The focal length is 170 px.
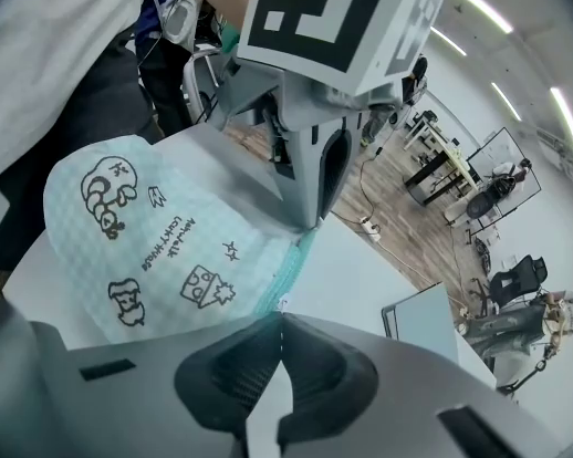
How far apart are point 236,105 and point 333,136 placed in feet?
0.228

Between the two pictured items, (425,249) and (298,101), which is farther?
(425,249)

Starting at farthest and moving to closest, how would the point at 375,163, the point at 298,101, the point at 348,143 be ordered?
1. the point at 375,163
2. the point at 348,143
3. the point at 298,101

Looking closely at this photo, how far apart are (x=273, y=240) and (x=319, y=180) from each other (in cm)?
6.0

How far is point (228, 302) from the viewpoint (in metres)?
0.096

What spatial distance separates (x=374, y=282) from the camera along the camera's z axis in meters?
0.172

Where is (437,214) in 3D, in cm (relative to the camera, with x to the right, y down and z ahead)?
(219.1, -22.0, 194.8)

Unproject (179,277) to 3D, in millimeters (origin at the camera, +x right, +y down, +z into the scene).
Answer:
(-63, 29, 88)

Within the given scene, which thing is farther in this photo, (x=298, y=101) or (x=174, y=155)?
(x=174, y=155)

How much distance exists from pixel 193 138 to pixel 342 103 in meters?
0.191

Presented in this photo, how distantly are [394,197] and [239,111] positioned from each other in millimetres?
2018

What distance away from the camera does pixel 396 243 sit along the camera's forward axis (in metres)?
1.336

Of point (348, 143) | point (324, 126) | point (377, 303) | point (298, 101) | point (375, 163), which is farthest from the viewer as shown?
point (375, 163)

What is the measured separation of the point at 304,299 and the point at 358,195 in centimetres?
151.1

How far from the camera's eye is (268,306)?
120 mm

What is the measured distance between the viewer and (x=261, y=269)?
120 millimetres

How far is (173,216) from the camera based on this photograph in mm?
102

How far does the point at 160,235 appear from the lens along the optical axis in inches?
3.62

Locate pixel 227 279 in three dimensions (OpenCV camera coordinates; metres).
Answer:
(-0.039, 0.033, 0.103)

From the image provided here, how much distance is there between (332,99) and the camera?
0.074 meters

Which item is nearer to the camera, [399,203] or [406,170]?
[399,203]

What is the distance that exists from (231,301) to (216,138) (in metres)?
0.201

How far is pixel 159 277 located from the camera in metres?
0.081
